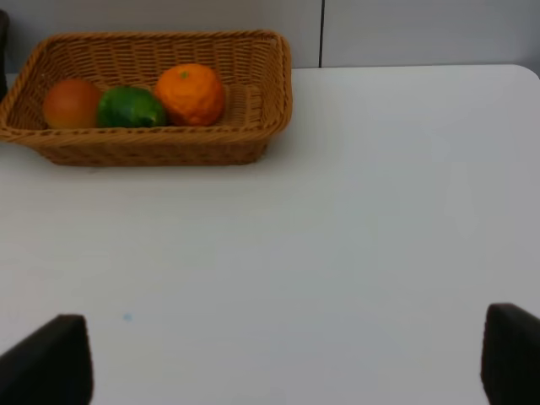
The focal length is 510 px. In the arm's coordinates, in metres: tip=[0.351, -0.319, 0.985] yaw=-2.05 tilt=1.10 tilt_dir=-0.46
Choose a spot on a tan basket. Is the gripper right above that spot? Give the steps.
Tan basket: at (143, 152)
Spot straight below the gripper: below the picture
Offset right in the picture ≈ -0.143 m
Offset up in the picture ≈ 0.330 m
Picture right, in the arm's axes = (cos(yaw), sin(yaw)) = (cos(-2.05), sin(-2.05)) = (-0.461, -0.887)
Picture up, in the arm's axes = (-sin(yaw), cos(yaw)) = (0.887, -0.461)
Move = offset right * picture right + offset up * picture up = -0.143 * (-0.461, -0.887) + 0.330 * (0.887, -0.461) = (0.359, -0.025) m
New position = tip + move = (0.351, -0.319) + (0.359, -0.025) = (0.710, -0.344) m
Distance to move = sqrt(0.359^2 + (-0.025)^2) = 0.360 m
Lined up (within 0.02 m)? 0.360 >= 0.02, so no
